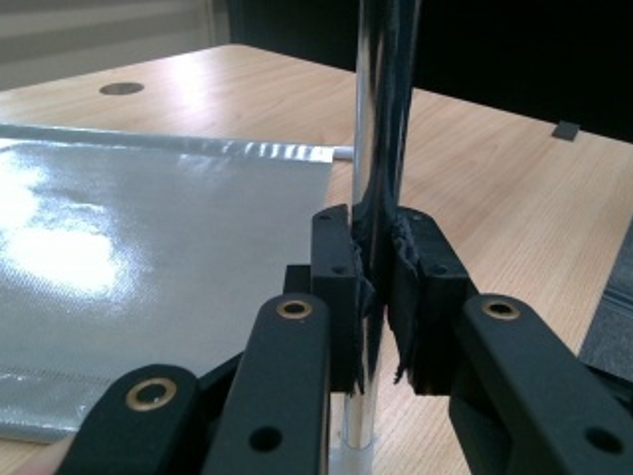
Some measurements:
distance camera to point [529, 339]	6.5 cm.
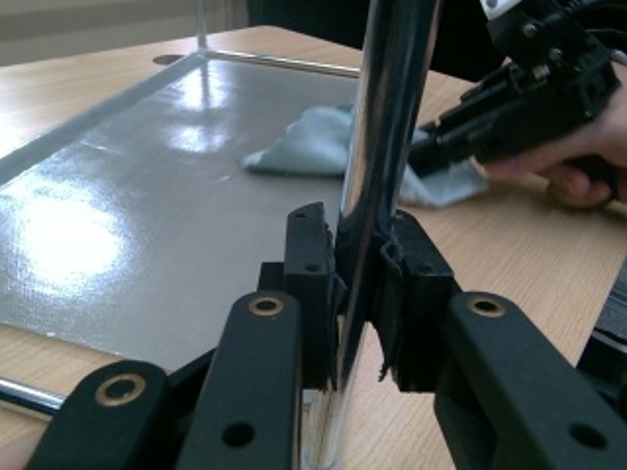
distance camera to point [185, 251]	24.4 cm.
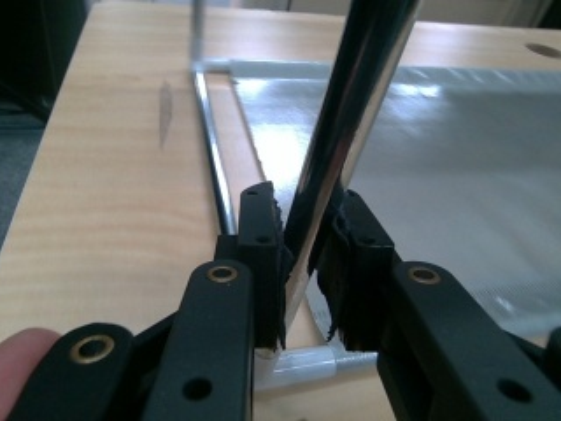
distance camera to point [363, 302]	8.3 cm.
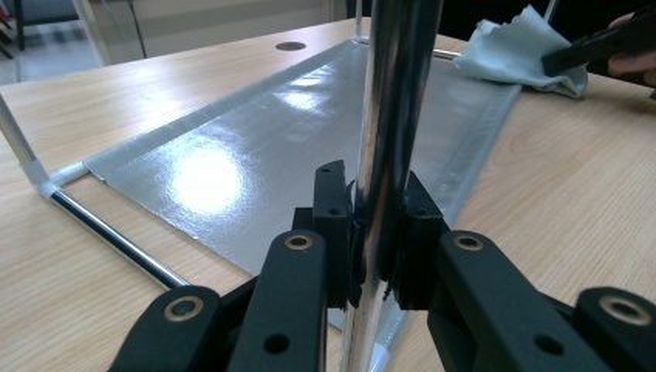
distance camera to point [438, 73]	44.4 cm.
